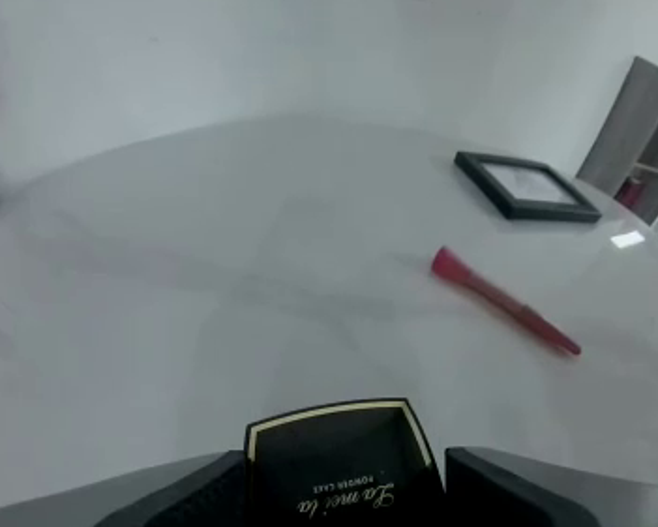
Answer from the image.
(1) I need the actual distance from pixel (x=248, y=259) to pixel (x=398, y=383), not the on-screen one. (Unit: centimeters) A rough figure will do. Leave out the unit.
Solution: 13
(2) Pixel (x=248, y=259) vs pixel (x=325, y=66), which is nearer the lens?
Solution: pixel (x=248, y=259)
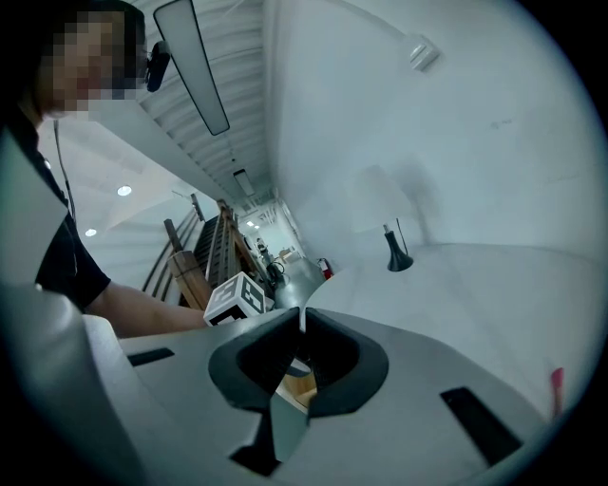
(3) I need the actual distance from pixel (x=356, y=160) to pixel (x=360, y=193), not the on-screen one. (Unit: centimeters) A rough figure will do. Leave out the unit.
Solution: 38
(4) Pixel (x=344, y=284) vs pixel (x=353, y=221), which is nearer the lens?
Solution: pixel (x=353, y=221)
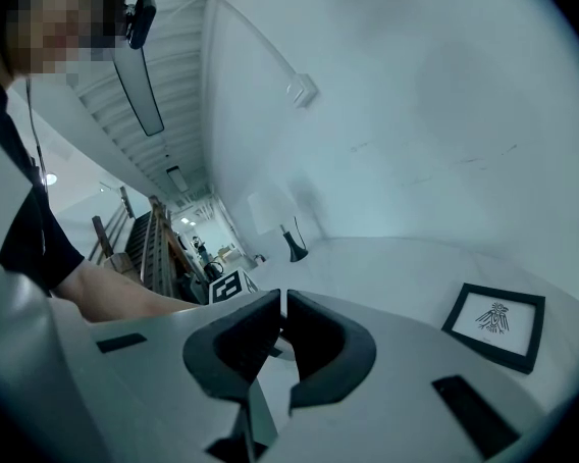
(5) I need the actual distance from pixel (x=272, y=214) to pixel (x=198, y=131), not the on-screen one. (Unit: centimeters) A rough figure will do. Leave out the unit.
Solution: 229
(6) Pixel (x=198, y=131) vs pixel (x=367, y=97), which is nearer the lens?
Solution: pixel (x=367, y=97)
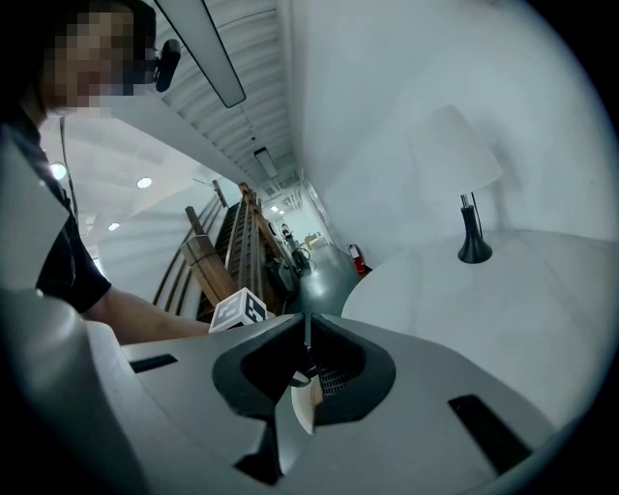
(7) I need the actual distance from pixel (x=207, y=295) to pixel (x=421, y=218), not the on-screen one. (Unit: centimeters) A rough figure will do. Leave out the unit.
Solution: 139
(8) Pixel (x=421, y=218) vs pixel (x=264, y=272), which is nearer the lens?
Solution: pixel (x=421, y=218)
